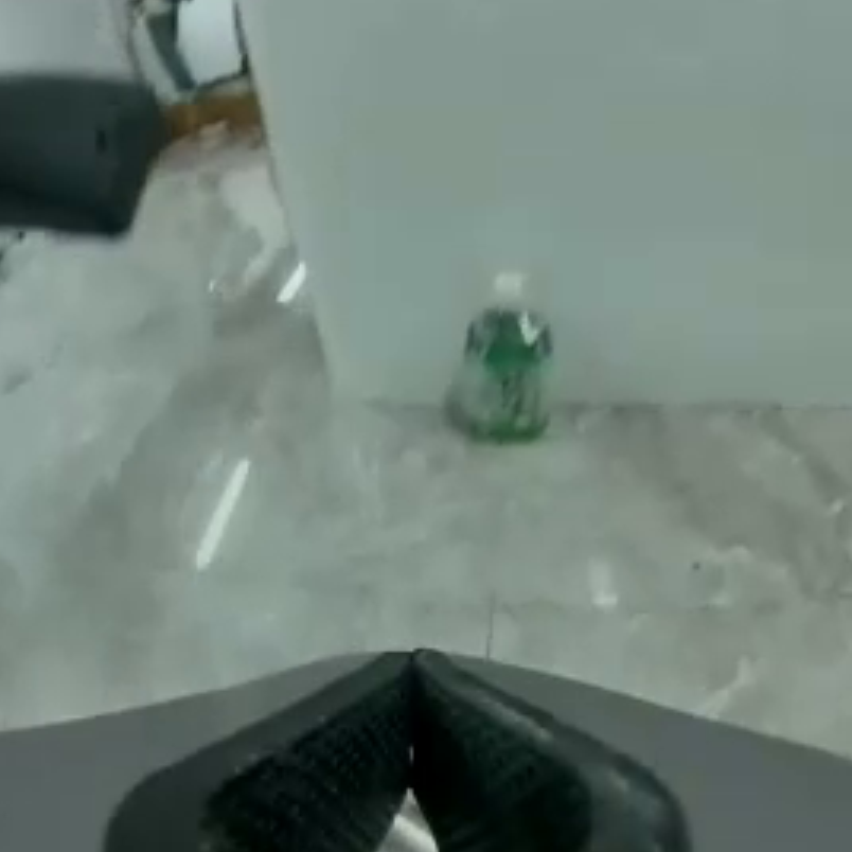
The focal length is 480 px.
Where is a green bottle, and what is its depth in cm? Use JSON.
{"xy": [497, 402], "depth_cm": 56.3}
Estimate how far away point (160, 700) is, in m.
0.408
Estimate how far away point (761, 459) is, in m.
0.538
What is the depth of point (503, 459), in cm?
59.3
